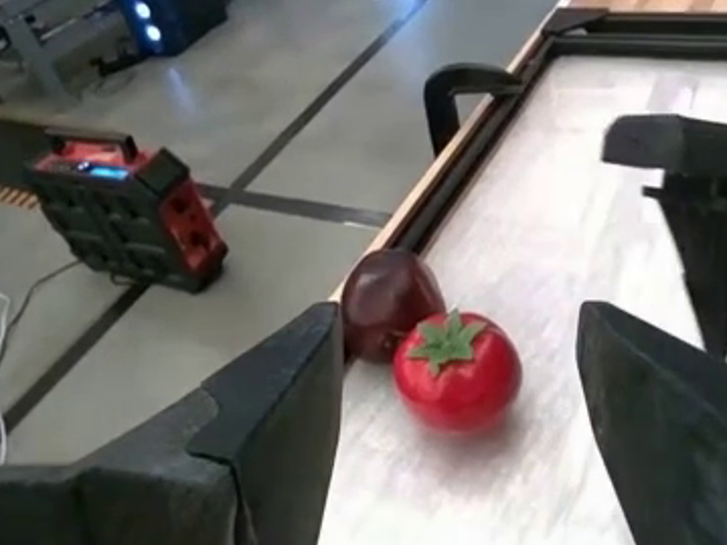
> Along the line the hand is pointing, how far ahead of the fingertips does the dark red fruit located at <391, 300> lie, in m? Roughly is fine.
0.27 m.
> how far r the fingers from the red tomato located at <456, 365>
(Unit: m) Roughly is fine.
0.25 m.
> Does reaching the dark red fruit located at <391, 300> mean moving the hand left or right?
Left.
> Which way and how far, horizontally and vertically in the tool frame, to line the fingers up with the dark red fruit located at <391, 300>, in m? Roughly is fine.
Left 0.02 m / down 0.13 m.
